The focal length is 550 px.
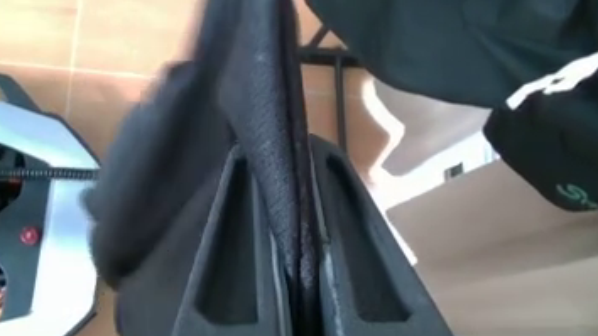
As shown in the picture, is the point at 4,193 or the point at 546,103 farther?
the point at 4,193

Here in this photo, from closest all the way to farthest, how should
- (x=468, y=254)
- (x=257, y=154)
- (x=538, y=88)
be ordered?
(x=257, y=154) → (x=538, y=88) → (x=468, y=254)

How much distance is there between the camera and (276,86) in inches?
4.10

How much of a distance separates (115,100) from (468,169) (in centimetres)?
76.1

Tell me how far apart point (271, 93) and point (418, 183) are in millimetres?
1170

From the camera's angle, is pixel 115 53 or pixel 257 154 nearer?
pixel 257 154

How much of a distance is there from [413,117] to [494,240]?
0.364 m

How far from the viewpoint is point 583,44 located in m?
0.494

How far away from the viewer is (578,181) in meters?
0.661

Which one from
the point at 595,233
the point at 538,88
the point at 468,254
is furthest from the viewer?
the point at 468,254

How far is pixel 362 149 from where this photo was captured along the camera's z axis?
4.423 feet

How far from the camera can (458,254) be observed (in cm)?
111.4

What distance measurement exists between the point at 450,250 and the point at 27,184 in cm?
83.2

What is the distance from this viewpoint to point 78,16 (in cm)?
122.1

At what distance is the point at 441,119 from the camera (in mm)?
1146

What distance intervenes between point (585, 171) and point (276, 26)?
0.612 meters

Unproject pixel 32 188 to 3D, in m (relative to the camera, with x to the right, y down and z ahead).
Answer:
(-0.468, 0.035, 0.909)

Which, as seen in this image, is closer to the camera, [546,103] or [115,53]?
[546,103]

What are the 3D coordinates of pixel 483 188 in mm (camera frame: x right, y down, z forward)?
(321, 36, 991)

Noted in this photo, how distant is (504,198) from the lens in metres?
0.951

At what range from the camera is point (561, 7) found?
0.485 metres

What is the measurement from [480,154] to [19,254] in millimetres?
826

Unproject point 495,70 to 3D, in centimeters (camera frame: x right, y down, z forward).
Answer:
(20.5, -10.3, 59.8)
